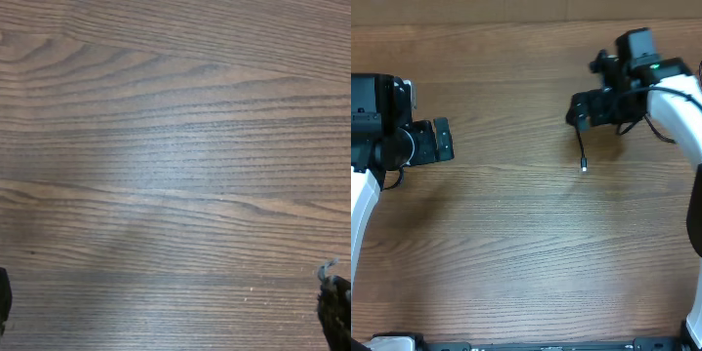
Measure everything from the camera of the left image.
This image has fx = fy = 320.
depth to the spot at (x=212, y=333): 28.2 centimeters.
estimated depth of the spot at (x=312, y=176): 30.8 centimeters.
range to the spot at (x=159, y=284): 27.4 centimeters.
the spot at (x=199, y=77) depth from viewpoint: 28.9 centimeters.
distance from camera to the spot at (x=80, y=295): 26.1 centimeters.
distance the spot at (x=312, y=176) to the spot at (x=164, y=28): 19.7 centimeters.
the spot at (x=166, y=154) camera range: 28.0 centimeters.
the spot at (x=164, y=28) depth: 28.4 centimeters.
